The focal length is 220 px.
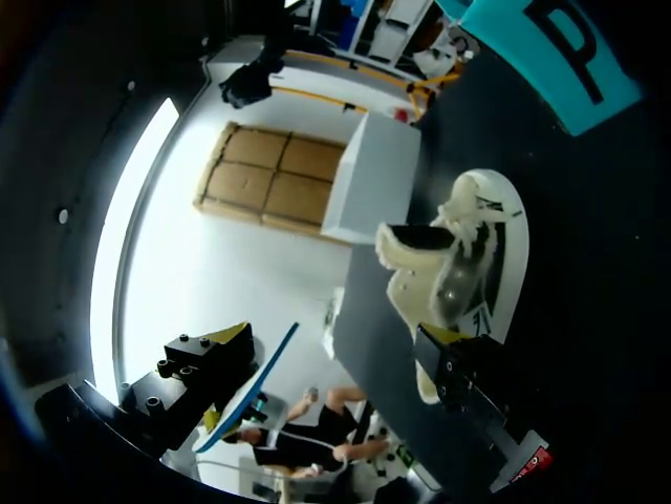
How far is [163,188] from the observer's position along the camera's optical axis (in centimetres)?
148.7

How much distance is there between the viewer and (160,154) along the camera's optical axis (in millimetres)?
1451

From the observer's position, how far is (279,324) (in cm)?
157.1

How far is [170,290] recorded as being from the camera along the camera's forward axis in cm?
141.2

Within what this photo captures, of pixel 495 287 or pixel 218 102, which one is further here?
pixel 218 102

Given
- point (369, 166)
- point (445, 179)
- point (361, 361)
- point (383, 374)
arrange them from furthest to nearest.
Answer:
point (361, 361) → point (369, 166) → point (383, 374) → point (445, 179)

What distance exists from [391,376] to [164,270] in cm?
185.4

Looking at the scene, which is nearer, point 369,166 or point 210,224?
point 369,166

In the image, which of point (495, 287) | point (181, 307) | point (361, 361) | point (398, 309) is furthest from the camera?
point (181, 307)

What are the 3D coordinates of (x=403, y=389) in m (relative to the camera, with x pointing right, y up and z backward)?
(0.108, -0.224, -0.293)

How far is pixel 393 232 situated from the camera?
17.8 cm

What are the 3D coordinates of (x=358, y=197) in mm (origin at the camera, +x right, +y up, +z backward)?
(45, 105, -444)

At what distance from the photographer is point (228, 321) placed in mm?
1495

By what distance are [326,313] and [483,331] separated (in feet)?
5.132

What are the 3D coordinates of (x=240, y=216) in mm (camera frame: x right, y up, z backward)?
(-704, 240, -1533)

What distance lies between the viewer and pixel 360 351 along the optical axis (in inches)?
20.38

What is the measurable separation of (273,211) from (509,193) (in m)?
1.517

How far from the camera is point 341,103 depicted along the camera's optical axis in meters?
1.306

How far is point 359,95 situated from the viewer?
1824mm

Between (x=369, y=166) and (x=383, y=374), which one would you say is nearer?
(x=383, y=374)

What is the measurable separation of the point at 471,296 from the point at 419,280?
71 mm

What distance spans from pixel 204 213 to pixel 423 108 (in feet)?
7.368

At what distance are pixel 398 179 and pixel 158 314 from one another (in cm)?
197.1
